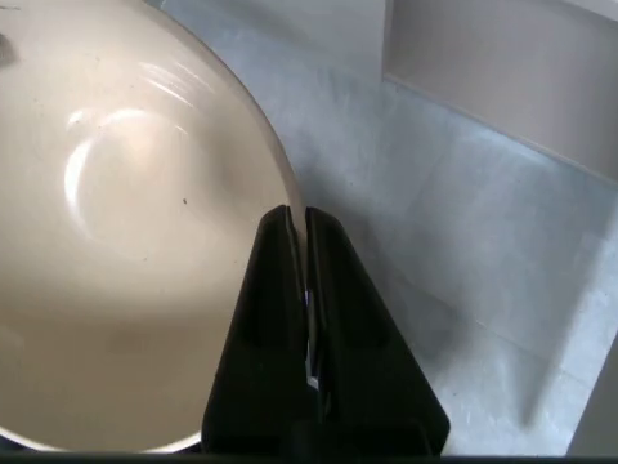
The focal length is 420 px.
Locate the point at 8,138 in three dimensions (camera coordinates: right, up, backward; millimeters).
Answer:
(-118, 37, -154)

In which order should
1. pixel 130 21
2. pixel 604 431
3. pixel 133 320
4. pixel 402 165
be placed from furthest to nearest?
pixel 402 165 > pixel 604 431 > pixel 133 320 > pixel 130 21

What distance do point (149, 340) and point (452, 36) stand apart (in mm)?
519

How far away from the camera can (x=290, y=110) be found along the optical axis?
0.694 m

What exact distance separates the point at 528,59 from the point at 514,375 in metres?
0.441

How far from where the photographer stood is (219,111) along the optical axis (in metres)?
0.137

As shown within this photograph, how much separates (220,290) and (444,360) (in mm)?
592

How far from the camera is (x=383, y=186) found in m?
0.678

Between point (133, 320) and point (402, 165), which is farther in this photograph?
point (402, 165)

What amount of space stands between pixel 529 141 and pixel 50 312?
0.537 metres

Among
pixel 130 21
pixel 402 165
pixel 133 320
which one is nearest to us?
pixel 130 21

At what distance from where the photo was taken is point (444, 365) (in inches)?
26.53

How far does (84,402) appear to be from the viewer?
0.147m

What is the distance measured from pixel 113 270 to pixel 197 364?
5.7 cm

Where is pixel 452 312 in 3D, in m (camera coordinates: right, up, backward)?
(0.217, -0.124, -0.668)

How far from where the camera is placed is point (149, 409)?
14.6 cm

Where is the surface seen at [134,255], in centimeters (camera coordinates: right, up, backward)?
(-7.5, -1.0, -17.4)

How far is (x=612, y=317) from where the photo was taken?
2.062 feet

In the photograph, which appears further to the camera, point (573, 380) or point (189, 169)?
point (573, 380)

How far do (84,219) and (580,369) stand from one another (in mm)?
700

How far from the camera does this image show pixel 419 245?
26.43 inches

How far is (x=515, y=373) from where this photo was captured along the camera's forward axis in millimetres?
655

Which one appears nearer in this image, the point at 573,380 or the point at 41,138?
the point at 41,138
